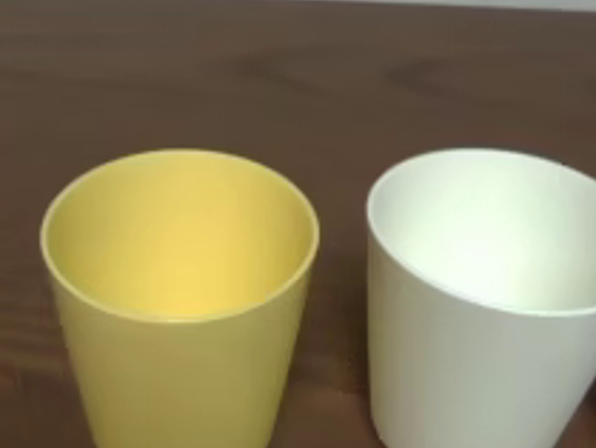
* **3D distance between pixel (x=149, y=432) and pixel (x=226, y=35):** 334 millimeters.
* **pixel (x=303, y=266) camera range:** 240 millimeters.
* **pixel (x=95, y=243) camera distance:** 273 millimeters.
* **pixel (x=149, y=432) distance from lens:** 256 millimeters.
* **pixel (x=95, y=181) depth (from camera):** 267 millimeters.
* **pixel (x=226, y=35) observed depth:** 544 millimeters.
